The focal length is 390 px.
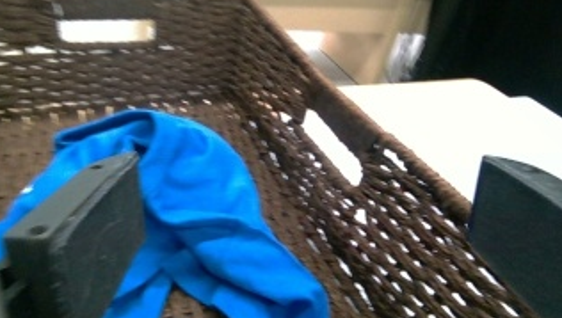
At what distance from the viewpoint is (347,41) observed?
6.469 ft

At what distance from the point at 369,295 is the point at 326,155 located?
10.2cm

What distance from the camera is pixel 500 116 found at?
1.800ft

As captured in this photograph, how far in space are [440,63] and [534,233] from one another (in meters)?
1.724

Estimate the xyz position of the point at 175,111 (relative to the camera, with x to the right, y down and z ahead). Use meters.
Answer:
(-0.111, -0.050, 0.403)

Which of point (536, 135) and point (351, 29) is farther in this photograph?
point (351, 29)

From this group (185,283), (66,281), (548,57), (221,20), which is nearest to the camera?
(66,281)

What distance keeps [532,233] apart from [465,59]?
5.530ft

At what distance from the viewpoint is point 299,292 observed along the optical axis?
23.0 centimetres

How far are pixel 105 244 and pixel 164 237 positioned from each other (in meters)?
0.171

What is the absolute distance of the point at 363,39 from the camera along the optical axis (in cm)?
196.6

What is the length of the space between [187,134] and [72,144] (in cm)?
7.8

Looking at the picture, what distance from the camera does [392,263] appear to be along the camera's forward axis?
239mm

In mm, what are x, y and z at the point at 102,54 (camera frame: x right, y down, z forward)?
(-166, -97, 353)

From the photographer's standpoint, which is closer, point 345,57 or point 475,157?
point 475,157

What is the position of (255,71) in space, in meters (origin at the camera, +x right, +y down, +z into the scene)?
(-0.026, -0.085, 0.380)

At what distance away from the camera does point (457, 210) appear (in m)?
0.199

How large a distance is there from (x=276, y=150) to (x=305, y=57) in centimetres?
8.9

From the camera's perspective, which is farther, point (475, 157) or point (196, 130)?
point (475, 157)

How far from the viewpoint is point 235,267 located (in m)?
0.234

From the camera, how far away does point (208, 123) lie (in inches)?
15.62

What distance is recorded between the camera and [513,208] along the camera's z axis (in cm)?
8.5

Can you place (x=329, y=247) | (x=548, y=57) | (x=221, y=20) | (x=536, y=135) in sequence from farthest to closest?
1. (x=548, y=57)
2. (x=536, y=135)
3. (x=221, y=20)
4. (x=329, y=247)
